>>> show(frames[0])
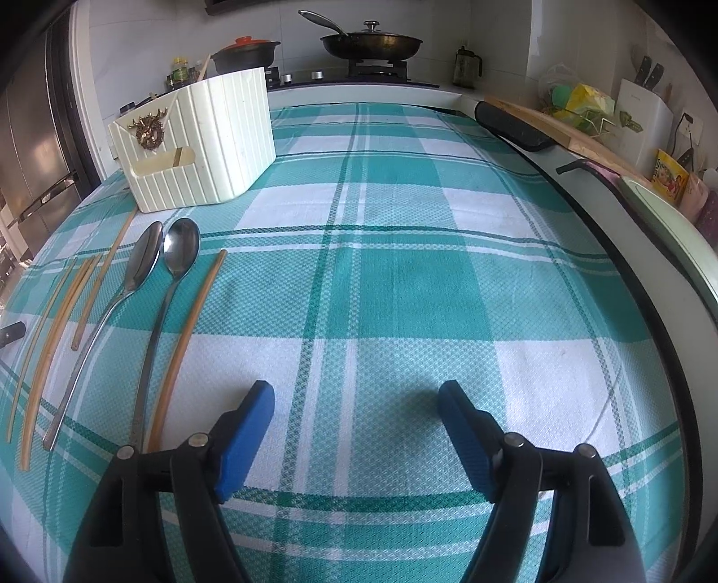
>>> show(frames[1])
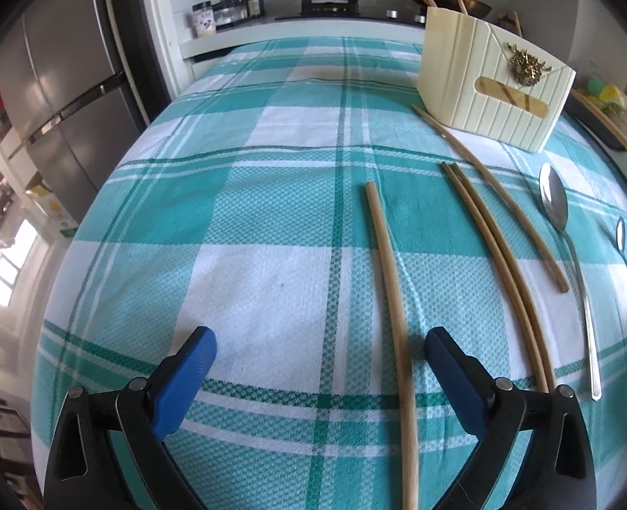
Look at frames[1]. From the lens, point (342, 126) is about 0.209 meters away.
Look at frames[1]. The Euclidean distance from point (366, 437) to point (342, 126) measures 0.228 meters.
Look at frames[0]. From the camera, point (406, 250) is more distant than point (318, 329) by 0.038 meters.
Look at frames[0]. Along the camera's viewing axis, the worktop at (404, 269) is 0.168 meters out.
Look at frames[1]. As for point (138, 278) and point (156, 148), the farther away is point (156, 148).
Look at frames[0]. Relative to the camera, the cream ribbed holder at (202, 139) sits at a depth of 0.179 meters.
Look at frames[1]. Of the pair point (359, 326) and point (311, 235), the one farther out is point (311, 235).
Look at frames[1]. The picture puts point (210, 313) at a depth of 0.122 meters.
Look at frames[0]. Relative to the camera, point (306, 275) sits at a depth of 0.167 meters.
